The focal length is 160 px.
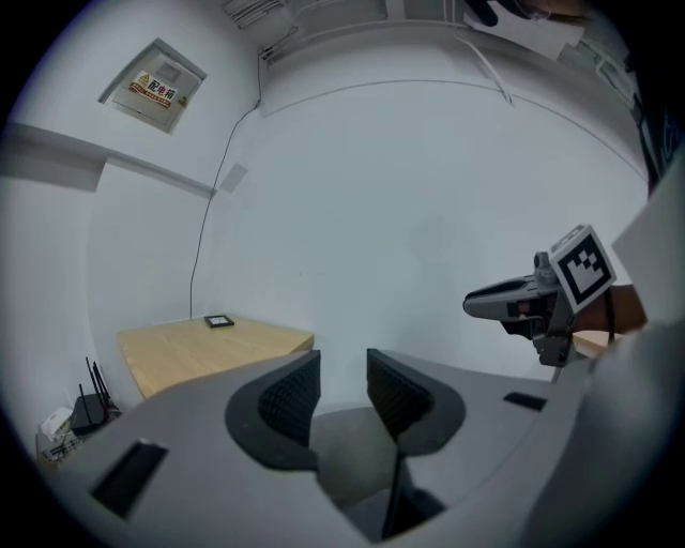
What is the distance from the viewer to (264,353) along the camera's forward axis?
0.470m

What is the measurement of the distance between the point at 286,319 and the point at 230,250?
0.545m

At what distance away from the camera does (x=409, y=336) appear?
1.905 feet

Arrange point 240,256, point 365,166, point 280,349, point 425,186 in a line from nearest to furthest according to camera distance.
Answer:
1. point 280,349
2. point 425,186
3. point 365,166
4. point 240,256

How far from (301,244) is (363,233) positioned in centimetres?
28.7

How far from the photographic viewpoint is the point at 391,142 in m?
0.611

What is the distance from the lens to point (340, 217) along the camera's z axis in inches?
26.51

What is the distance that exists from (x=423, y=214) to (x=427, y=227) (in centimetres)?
5.5

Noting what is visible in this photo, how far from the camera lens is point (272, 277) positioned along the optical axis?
0.759 meters

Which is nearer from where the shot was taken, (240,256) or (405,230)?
(405,230)

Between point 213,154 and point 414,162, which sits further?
point 213,154

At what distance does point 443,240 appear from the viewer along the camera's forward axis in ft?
1.826

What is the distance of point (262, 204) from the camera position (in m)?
0.790

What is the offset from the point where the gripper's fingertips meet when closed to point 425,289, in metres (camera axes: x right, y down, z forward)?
(0.302, 0.006, 0.464)

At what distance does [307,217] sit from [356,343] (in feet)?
1.958

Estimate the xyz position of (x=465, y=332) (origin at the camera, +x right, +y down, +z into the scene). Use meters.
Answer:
(0.469, 0.226, 0.519)

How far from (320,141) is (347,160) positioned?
0.218 meters

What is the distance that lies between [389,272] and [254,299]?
0.686 meters

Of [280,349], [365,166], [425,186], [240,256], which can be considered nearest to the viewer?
[280,349]

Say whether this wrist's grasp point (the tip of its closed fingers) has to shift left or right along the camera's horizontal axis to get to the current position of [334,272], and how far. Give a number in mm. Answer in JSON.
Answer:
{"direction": "left", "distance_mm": 47}

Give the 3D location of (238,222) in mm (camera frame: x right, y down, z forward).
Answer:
(-626, -308, 835)

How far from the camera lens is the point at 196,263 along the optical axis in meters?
0.763

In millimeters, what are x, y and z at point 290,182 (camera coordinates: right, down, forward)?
(-276, -475, 750)

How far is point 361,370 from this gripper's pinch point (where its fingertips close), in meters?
0.638

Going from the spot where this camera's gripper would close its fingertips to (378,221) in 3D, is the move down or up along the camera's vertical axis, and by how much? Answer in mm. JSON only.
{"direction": "up", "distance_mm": 269}

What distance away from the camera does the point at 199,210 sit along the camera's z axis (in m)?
0.731

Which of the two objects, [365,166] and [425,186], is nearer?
[425,186]
